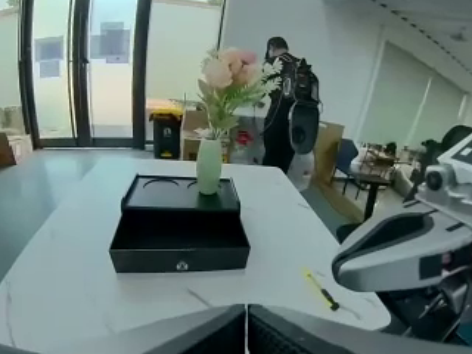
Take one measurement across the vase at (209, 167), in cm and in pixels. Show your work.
Actual span ≈ 12.2 cm
Edges: (209, 139), (209, 193)
Span in the image = 193 - 139 = 54 px
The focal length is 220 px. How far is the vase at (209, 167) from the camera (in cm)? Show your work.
Depth = focal length · actual span / span in the image = 220 · 12.2 / 54 = 49.7 cm
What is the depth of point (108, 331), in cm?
26.2
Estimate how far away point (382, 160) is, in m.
3.812
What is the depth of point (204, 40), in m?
2.534
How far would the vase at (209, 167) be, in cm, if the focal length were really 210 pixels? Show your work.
Depth = focal length · actual span / span in the image = 210 · 12.2 / 54 = 47.4 cm
